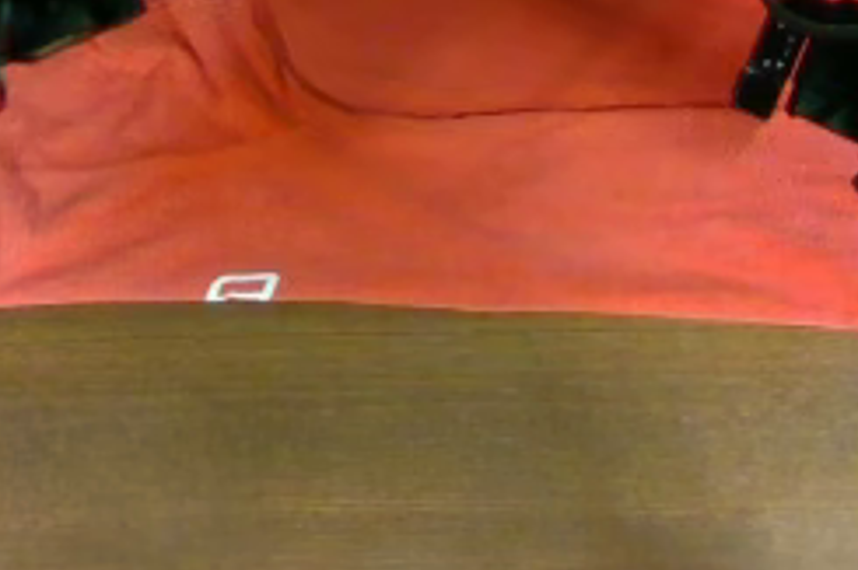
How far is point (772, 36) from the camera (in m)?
0.797
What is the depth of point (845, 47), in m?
0.780
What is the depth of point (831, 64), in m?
0.778
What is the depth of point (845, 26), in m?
0.781
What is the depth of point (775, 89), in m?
0.801
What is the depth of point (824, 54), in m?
0.778
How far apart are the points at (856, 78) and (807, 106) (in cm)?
2.9
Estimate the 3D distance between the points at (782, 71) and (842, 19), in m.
0.038
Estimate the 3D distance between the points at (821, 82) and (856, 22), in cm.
3.5
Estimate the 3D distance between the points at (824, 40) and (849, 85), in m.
0.025
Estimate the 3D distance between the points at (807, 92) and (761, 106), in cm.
2.9
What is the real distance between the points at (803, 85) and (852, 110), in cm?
2.7
